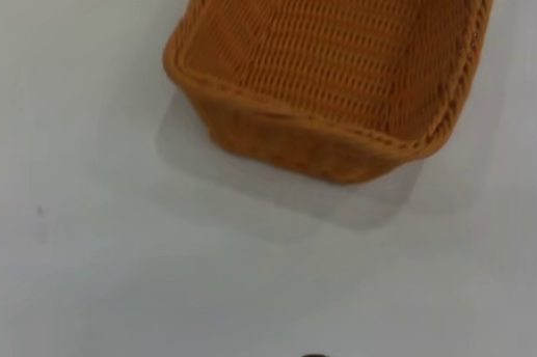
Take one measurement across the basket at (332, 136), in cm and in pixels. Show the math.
Actual size: about 18.7 cm
Edge pixels: (184, 91), (468, 91)
Size in pixels = 468 - 184 = 284 px
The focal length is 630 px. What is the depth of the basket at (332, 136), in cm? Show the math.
Distance = focal length * actual size / size in pixels = 630 * 18.7 / 284 = 41.5 cm
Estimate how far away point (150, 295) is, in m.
0.458
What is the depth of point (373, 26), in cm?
56.0
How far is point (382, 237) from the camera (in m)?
0.480
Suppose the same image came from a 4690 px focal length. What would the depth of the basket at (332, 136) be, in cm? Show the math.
Distance = focal length * actual size / size in pixels = 4690 * 18.7 / 284 = 308.8 cm
